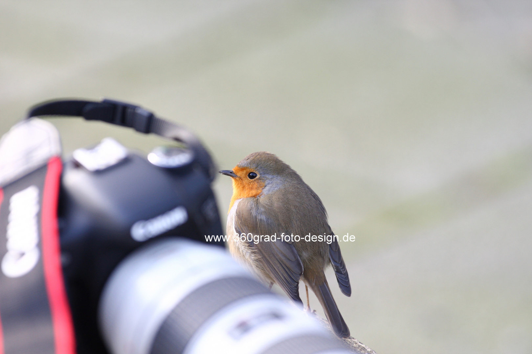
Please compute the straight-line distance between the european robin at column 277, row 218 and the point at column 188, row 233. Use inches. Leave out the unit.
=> 2.5
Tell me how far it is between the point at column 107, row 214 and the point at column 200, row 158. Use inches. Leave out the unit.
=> 3.2
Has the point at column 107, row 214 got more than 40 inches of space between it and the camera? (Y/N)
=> N
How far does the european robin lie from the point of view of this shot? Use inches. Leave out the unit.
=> 19.3
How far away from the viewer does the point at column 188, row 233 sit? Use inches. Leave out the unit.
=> 20.4
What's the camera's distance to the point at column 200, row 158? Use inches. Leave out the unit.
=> 21.2
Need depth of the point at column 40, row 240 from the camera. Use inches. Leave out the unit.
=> 18.6
